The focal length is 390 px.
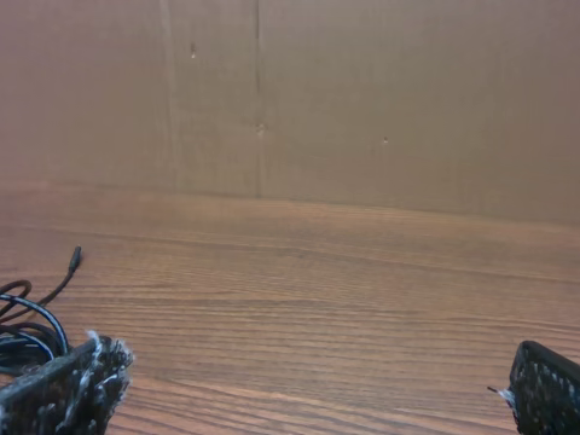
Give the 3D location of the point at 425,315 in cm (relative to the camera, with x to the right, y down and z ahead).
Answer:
(13.7, 9.9, 38.6)

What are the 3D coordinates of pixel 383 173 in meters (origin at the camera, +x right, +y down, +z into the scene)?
(0.147, -0.069, 0.603)

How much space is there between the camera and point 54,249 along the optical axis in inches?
20.17

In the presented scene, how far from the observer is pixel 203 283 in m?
0.442

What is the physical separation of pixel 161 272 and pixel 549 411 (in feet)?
1.430

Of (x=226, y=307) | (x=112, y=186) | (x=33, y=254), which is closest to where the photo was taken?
(x=226, y=307)

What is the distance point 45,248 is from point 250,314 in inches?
11.79

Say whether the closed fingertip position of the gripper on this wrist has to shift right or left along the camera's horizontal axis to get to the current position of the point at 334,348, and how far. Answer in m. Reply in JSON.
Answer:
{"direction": "right", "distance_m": 0.032}

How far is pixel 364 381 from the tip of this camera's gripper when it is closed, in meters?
0.248

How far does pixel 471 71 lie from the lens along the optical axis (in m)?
0.519

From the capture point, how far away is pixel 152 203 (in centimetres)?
64.0

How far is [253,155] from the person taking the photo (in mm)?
636

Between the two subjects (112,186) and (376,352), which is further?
(112,186)

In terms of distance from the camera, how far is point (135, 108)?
0.643m

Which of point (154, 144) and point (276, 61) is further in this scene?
point (154, 144)

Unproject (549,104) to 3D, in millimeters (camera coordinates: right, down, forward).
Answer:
(361, -157, 514)

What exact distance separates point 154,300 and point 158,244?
120 mm

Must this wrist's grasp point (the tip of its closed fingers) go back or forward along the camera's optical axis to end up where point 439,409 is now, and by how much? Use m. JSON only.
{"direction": "forward", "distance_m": 0.195}

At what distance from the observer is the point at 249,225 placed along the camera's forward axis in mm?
572

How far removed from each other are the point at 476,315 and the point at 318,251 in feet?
0.660

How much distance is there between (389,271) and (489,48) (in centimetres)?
33.0

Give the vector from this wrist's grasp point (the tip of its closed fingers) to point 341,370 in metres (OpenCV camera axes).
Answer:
(0.036, 0.094, 0.232)

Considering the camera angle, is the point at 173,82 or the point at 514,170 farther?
the point at 173,82

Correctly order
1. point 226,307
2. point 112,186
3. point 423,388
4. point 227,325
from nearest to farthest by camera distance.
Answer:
point 423,388 → point 227,325 → point 226,307 → point 112,186

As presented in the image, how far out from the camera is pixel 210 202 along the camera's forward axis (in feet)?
2.116

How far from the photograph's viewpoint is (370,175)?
609mm

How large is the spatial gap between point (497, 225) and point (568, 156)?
0.140m
